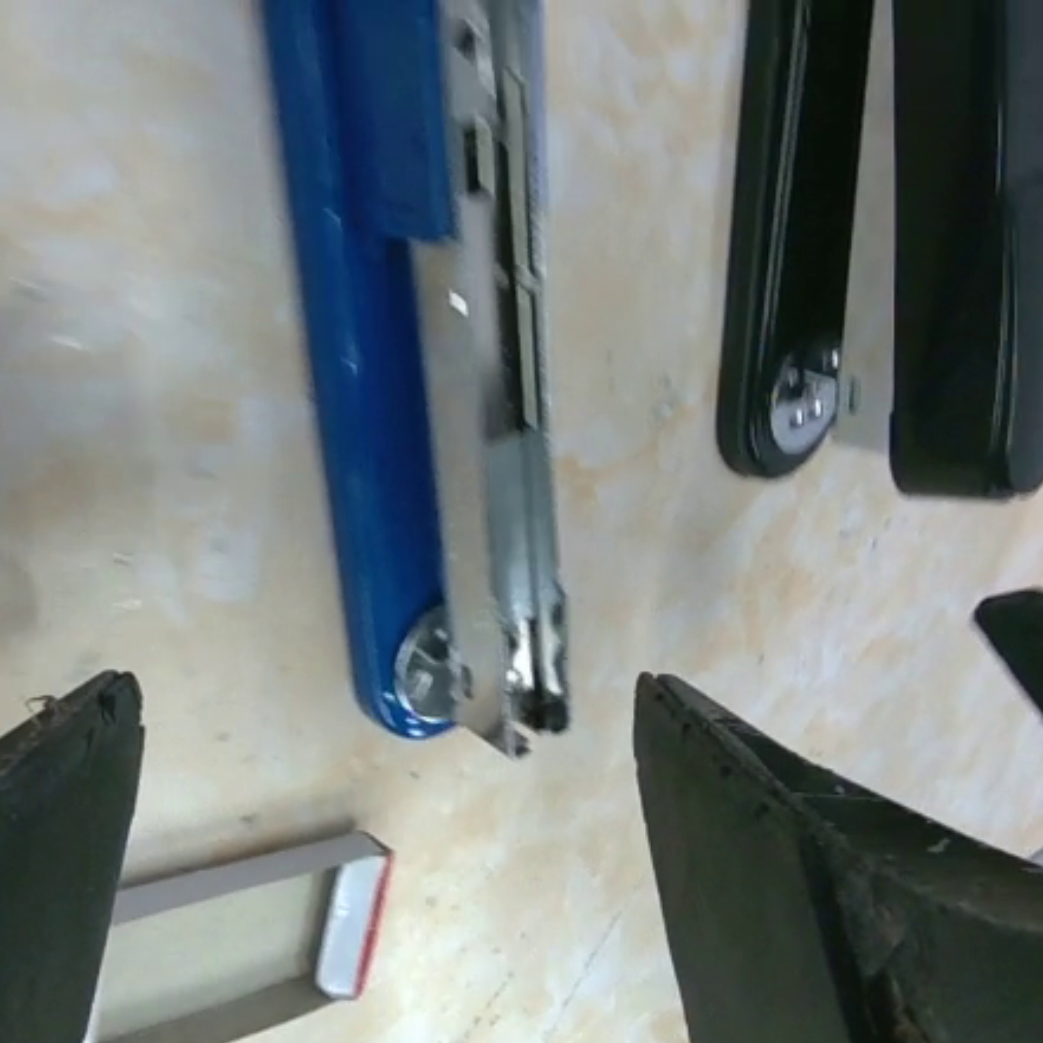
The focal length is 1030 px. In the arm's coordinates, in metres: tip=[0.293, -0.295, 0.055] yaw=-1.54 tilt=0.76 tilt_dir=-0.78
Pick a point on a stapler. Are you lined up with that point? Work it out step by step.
Stapler: pixel (407, 76)
Going straight down, the gripper lands at: (247, 601)
Gap right in the picture ≈ 0.016 m
Gap up in the picture ≈ 0.084 m
Picture right, in the arm's axes = (cos(yaw), sin(yaw)) = (cos(-1.54), sin(-1.54)) = (0.031, -1.000)
Picture up, in the arm's axes = (-sin(yaw), cos(yaw)) = (1.000, 0.031)
Move = gap right * picture right + gap up * picture up = 0.016 * (0.031, -1.000) + 0.084 * (1.000, 0.031) = (0.084, -0.013) m
Target = tip + move = (0.293, -0.295) + (0.084, -0.013) = (0.377, -0.308) m
Length of the move = sqrt(0.084^2 + (-0.013)^2) = 0.085 m
Lined up (within 0.02 m)? 0.085 >= 0.02, so no
